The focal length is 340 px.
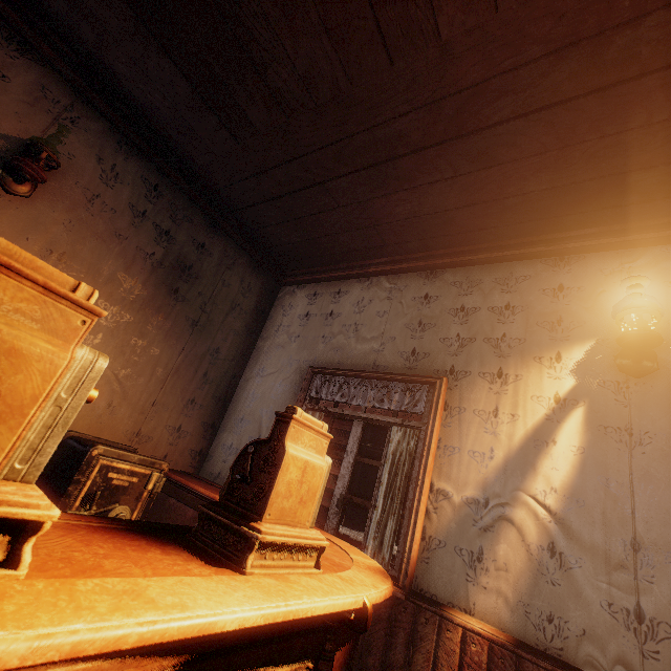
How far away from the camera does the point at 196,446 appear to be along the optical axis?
3.99m

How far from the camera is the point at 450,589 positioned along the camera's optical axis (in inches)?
88.8

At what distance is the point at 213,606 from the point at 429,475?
2129 mm

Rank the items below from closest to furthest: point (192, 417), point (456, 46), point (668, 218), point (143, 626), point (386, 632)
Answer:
point (143, 626)
point (456, 46)
point (386, 632)
point (668, 218)
point (192, 417)

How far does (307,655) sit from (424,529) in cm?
152

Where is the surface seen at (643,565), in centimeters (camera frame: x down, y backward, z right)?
(128, -187, 172)

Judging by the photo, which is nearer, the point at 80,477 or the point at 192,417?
the point at 80,477

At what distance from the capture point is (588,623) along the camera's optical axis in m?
1.87

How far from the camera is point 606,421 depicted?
2271 millimetres

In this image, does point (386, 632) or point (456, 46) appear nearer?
point (456, 46)

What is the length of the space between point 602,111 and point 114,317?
4230mm

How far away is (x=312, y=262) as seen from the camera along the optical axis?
4.64 metres

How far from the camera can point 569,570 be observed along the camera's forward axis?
2.01m

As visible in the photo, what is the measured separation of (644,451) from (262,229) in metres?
4.19

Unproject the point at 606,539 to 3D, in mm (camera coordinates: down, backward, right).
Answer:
(1213, -1996, 1612)

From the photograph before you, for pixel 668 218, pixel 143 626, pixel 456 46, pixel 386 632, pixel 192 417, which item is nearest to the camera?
pixel 143 626

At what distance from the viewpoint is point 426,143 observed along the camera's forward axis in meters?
2.69

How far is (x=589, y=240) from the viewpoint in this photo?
9.53 ft

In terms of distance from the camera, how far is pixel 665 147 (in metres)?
2.23

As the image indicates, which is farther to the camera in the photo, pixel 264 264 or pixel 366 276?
pixel 264 264

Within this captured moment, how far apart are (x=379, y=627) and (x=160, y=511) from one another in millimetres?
1987

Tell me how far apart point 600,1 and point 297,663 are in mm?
3301

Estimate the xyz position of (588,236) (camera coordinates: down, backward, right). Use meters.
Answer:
(-0.86, -2.92, 2.20)
